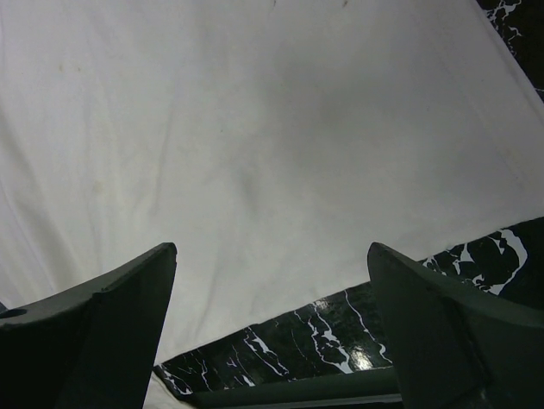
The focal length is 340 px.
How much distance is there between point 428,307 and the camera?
92 mm

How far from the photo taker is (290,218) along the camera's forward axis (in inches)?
8.32

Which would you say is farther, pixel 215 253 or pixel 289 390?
pixel 289 390

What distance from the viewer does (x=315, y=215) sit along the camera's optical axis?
0.202m

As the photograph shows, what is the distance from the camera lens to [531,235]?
0.153 m

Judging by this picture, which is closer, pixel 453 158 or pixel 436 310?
pixel 436 310

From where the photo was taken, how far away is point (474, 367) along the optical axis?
71 millimetres

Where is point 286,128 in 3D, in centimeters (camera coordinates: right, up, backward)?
(0.8, 4.2, -18.7)

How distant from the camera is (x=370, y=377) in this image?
23.6 cm

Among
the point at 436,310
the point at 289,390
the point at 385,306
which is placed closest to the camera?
the point at 436,310

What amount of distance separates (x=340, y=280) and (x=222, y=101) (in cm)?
13.0

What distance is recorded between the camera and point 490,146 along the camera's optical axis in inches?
5.79

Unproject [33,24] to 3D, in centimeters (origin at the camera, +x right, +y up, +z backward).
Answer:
(-17.0, 12.8, -24.1)

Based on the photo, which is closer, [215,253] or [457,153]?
[457,153]

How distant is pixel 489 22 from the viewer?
131mm

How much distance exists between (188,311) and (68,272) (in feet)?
0.549

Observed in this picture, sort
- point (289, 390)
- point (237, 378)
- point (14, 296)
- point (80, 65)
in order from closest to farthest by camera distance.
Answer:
point (80, 65), point (289, 390), point (237, 378), point (14, 296)

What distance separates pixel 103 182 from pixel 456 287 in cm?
26.7

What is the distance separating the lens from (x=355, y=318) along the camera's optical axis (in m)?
0.219

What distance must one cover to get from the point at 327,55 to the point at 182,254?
0.184m

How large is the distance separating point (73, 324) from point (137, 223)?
21.5cm

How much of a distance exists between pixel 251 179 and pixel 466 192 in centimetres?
11.9

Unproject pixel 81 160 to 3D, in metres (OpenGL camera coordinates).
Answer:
(-0.157, 0.036, -0.278)
